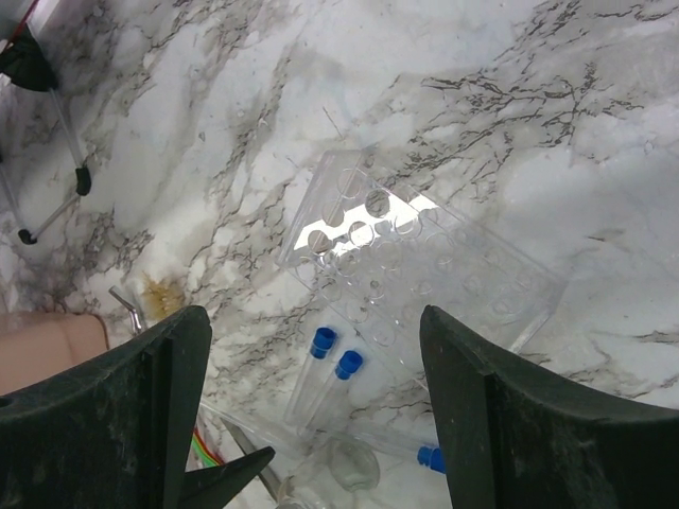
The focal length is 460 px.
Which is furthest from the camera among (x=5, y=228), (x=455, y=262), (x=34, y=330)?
(x=5, y=228)

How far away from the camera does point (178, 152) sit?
0.35 m

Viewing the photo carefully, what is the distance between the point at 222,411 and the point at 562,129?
321 millimetres

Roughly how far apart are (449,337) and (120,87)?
36.2cm

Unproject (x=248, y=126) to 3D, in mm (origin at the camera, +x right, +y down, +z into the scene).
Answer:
(-61, -85, 306)

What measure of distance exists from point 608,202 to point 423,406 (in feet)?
0.50

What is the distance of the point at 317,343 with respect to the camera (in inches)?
11.69

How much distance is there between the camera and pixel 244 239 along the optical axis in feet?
1.07

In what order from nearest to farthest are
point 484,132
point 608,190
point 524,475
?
1. point 524,475
2. point 608,190
3. point 484,132

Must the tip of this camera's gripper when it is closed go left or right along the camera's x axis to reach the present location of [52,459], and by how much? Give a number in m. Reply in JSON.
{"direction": "left", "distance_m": 0.033}

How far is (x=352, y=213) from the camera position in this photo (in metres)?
0.28

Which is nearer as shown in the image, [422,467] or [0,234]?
[422,467]

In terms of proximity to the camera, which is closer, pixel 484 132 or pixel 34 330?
pixel 484 132

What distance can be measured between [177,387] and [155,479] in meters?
0.02

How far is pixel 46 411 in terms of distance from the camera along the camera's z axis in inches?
2.57

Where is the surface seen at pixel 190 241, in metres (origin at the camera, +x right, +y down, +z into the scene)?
(-0.117, -0.010, 0.359)

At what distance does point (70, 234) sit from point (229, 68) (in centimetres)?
26.6

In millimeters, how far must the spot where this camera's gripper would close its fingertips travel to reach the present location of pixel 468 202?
126

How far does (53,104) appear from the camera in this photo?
42.3cm

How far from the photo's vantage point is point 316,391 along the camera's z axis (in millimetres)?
317

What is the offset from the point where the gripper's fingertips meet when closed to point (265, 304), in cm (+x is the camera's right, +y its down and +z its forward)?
(-4.4, 1.6, 18.0)

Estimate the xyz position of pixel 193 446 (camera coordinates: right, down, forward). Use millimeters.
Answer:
(-133, 175, 412)

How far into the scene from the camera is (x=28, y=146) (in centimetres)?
46.2

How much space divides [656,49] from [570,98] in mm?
34

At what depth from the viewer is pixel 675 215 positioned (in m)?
0.20

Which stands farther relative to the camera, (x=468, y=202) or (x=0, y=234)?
(x=0, y=234)

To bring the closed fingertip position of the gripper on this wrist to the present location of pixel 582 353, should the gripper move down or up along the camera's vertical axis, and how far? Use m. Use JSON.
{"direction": "down", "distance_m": 0.028}
